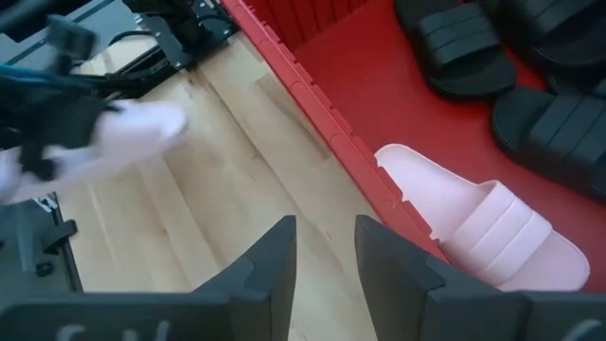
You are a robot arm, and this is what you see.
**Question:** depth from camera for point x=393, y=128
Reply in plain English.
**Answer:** The z-distance from the camera to point x=393, y=128 is 44.0 centimeters.

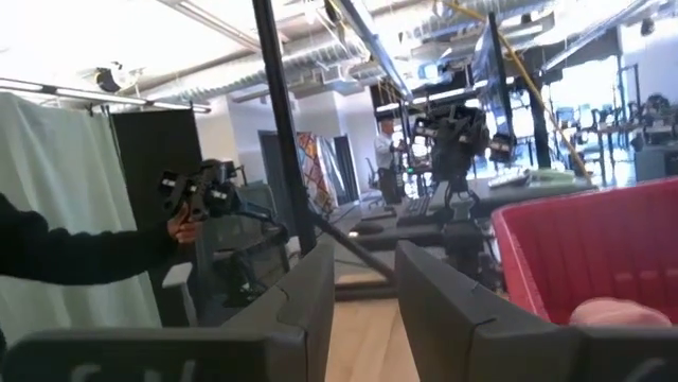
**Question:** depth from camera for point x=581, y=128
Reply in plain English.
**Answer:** The z-distance from the camera to point x=581, y=128 is 487.3 centimeters.

